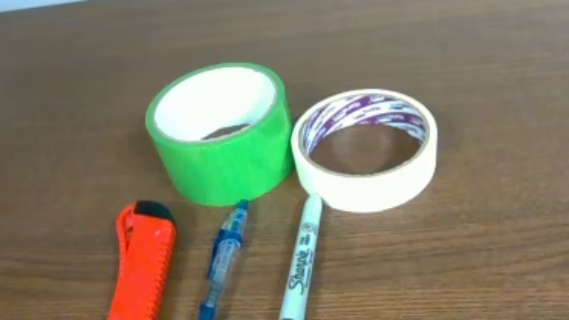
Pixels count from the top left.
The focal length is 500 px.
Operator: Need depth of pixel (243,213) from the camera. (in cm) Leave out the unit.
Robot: 29.3
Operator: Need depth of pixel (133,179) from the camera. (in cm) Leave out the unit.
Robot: 35.0
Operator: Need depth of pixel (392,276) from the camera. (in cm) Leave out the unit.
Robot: 25.1
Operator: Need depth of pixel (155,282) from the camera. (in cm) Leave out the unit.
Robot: 26.1
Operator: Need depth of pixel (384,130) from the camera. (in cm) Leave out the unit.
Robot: 33.7
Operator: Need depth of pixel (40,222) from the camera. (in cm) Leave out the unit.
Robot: 33.5
